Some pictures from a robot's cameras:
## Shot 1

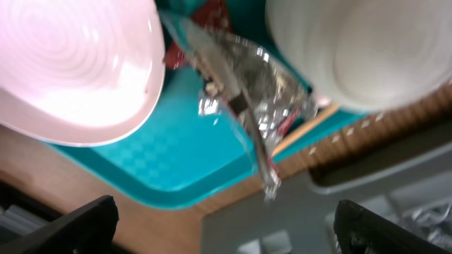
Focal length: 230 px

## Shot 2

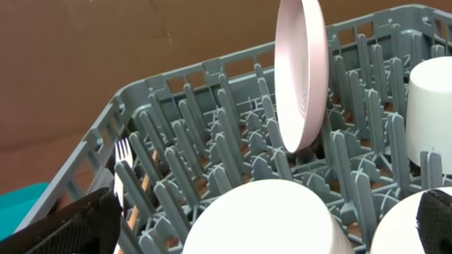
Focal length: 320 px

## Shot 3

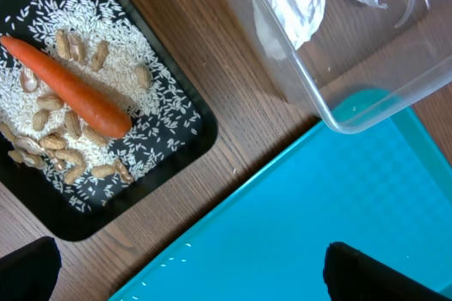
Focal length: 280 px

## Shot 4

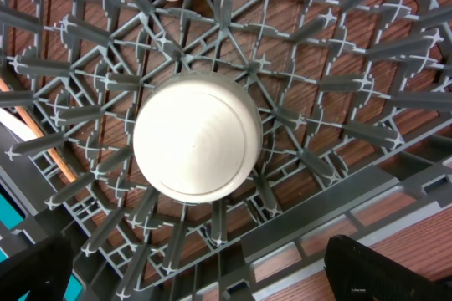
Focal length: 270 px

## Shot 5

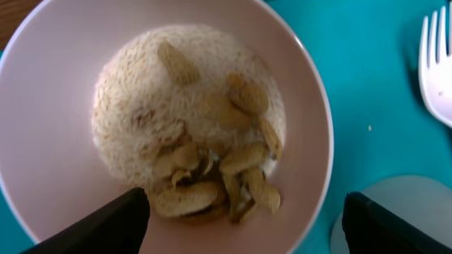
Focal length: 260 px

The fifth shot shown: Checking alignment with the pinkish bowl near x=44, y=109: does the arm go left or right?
Left.
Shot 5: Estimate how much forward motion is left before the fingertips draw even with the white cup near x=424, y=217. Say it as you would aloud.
Sixteen millimetres.
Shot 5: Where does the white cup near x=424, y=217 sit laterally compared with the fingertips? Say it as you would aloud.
Eighty-four millimetres to the right.
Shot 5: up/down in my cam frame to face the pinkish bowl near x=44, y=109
Up.
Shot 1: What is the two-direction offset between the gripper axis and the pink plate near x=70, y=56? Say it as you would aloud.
One hundred eighteen millimetres to the left, then forty-five millimetres up.
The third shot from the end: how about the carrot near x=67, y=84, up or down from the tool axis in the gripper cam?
Up.
